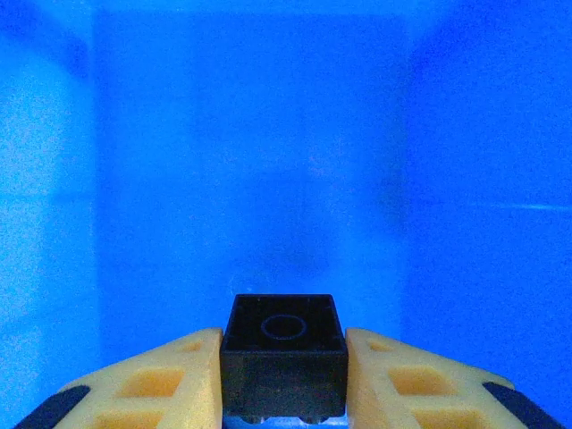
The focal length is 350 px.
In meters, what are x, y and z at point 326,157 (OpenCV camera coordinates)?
(0.018, -0.023, 0.140)

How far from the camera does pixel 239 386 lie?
0.081 metres

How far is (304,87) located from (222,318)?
0.323ft

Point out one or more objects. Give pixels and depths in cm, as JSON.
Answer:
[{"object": "black cube brick", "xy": [284, 332], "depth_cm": 9.5}]

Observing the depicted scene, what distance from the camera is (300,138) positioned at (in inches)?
5.48

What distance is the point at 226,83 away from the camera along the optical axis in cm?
13.6

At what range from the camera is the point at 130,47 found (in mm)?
133

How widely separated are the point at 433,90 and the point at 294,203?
0.212ft

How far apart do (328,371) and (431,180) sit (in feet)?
0.256

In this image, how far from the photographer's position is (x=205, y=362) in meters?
0.071

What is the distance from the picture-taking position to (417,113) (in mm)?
131

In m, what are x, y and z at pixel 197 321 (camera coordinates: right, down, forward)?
(-0.034, 0.043, 0.143)

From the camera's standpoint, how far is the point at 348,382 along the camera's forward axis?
80 mm

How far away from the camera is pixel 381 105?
13.9 cm

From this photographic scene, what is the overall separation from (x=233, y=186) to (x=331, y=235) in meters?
0.044
